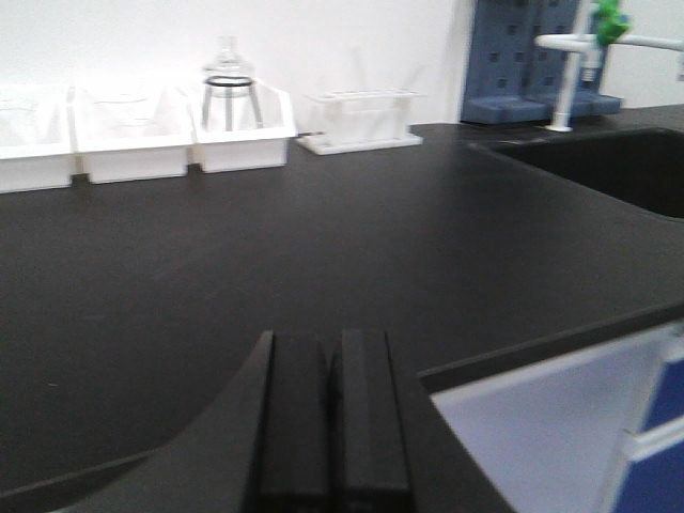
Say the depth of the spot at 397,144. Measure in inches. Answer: ~38.9 inches
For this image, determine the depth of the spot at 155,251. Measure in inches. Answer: ~22.2 inches
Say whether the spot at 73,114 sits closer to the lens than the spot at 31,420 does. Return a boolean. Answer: false
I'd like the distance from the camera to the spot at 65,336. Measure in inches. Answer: ~16.5 inches
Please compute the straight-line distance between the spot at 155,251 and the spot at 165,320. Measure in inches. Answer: ~5.5 inches
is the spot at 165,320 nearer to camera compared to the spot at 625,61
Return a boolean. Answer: true
